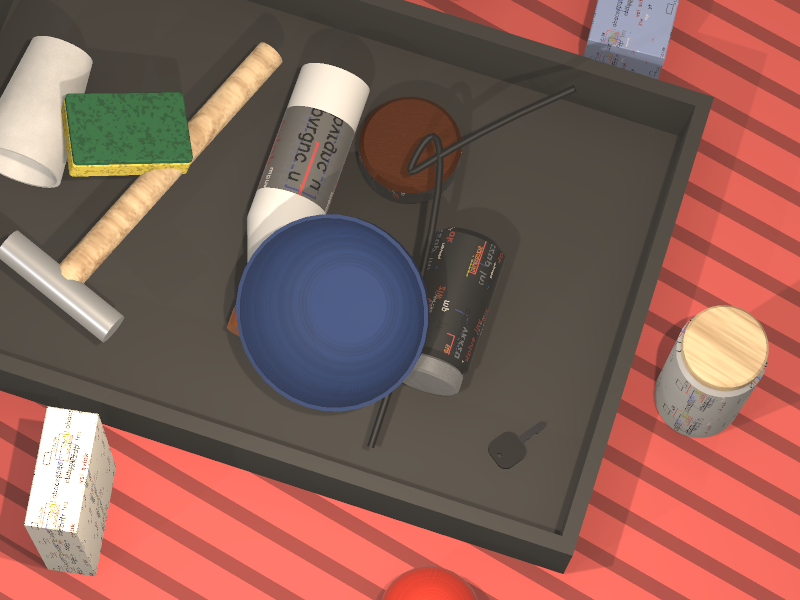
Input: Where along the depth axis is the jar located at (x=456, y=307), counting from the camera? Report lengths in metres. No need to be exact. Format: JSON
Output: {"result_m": 2.0}
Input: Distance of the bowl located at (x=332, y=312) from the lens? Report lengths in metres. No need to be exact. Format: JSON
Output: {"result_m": 2.0}
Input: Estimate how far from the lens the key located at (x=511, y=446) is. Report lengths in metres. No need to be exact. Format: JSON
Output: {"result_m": 2.0}
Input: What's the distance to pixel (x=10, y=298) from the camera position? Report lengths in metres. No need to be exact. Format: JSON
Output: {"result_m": 2.0}
